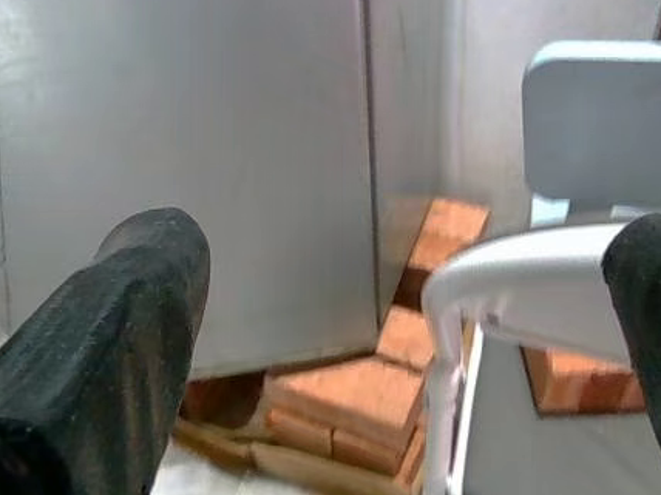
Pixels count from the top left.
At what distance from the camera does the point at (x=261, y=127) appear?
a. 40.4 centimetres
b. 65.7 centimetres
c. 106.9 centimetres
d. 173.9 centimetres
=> b
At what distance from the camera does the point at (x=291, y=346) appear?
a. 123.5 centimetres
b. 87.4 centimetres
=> b
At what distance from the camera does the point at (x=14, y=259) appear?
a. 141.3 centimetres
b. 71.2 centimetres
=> b
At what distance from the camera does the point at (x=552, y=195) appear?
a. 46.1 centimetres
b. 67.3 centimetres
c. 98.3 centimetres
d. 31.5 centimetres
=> b
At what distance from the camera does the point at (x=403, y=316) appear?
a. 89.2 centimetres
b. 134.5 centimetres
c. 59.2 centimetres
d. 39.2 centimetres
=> a
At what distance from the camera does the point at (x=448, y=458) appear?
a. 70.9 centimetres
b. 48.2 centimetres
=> b
